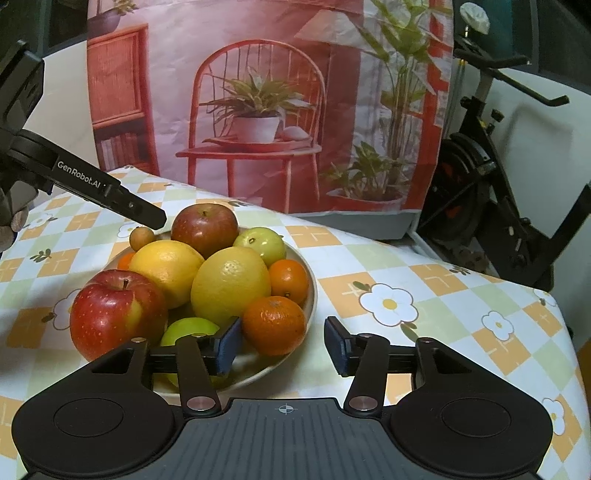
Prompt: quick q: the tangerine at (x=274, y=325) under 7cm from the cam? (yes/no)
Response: no

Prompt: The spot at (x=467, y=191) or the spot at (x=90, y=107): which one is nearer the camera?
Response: spot at (x=90, y=107)

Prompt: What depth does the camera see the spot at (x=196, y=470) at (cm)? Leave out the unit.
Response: 3.7

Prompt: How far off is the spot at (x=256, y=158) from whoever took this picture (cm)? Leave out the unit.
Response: 84.0

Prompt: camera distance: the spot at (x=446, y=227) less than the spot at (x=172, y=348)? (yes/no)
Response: no

